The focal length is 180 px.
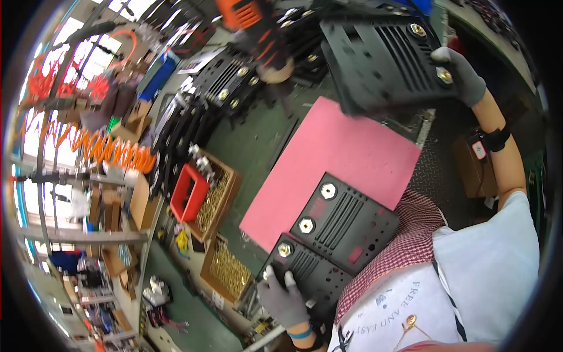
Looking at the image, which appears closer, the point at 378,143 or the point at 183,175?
the point at 378,143

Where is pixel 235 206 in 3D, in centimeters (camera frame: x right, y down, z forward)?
(-11.9, 8.0, 45.1)

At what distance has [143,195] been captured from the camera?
56.9cm

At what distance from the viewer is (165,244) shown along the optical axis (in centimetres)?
62.4

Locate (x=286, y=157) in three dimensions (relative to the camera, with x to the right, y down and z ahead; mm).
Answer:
(12, -41, 417)

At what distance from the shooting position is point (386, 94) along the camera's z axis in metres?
0.179

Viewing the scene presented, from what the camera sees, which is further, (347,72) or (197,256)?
(197,256)

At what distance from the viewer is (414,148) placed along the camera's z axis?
0.318 m

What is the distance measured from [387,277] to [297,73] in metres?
0.477

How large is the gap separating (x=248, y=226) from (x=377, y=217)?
0.295 meters

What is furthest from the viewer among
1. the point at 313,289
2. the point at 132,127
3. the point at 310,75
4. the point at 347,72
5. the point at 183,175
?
the point at 132,127

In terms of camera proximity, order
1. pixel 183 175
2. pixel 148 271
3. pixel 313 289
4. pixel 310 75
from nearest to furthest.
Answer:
pixel 313 289, pixel 310 75, pixel 183 175, pixel 148 271

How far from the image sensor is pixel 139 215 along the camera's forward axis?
0.574 m

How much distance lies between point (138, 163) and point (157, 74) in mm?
612

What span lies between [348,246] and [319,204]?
108 millimetres

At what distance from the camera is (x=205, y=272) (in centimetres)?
52.1

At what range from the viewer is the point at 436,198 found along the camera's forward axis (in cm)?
80.6

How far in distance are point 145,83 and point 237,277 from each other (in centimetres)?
103.0

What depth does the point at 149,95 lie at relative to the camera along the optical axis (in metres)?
0.732

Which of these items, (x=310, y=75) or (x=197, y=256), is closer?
(x=310, y=75)

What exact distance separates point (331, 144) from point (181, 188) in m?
0.425

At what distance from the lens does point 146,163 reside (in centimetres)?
40.1

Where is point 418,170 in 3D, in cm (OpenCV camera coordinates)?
(85.5, -3.3, 88.5)
